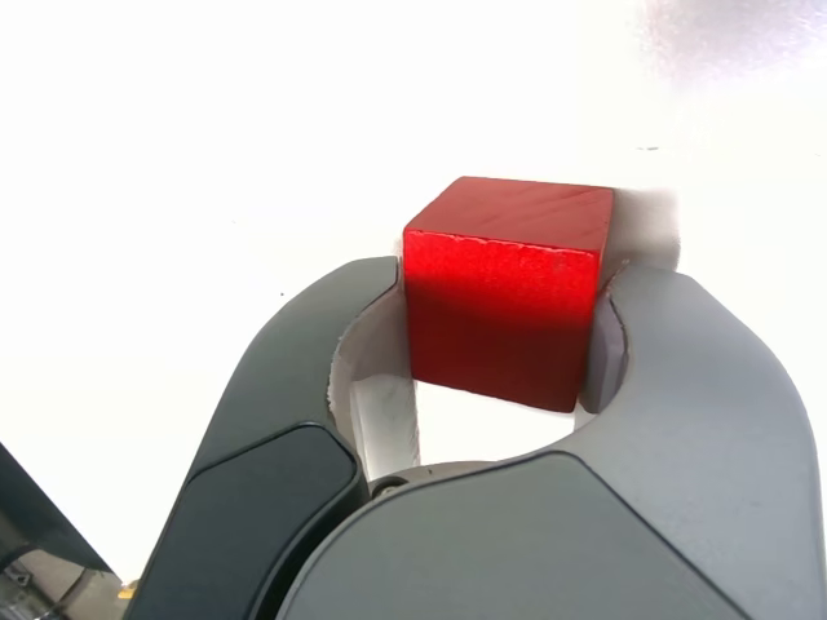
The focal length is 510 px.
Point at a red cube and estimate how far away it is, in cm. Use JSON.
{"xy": [504, 291], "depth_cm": 10.2}
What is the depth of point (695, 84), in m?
0.107
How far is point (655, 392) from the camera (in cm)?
6.9
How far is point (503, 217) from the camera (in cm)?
10.7
